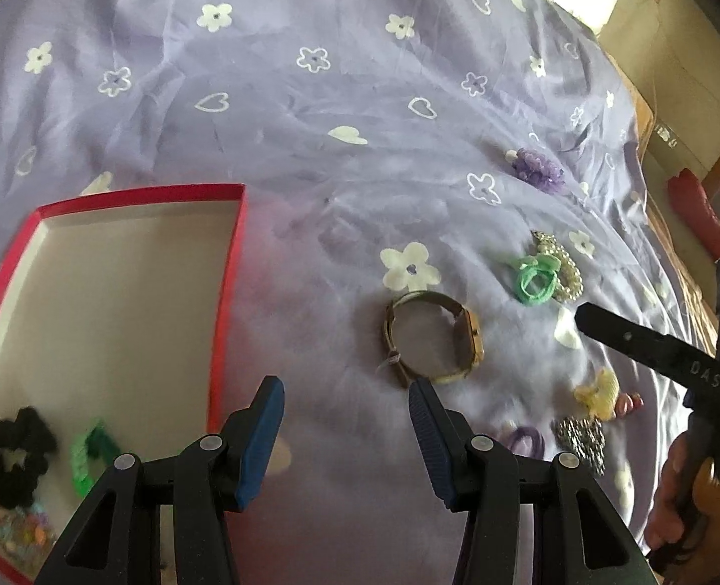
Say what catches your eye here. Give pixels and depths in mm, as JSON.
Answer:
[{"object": "red box", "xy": [231, 258], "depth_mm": 161}]

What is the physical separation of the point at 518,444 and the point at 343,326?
5.00 inches

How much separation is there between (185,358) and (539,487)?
17.0 cm

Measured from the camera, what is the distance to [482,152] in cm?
33.3

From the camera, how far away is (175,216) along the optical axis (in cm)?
19.3

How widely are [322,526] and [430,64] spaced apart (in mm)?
515

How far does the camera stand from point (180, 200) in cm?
19.1

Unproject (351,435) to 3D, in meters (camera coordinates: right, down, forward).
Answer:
(-0.004, 0.073, 0.145)

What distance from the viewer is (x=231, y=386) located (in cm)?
14.7

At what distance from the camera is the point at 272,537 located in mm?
106

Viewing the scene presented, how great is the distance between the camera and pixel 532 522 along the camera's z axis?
122mm

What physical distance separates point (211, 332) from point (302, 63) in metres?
0.335

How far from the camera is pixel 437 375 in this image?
17.2 cm

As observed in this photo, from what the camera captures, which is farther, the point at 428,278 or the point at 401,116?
the point at 401,116

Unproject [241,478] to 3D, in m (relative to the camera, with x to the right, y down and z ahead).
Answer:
(-0.030, 0.047, 0.064)

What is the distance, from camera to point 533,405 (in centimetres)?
17.5

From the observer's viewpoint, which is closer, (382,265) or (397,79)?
(382,265)

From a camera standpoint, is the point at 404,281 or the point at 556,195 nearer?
the point at 404,281
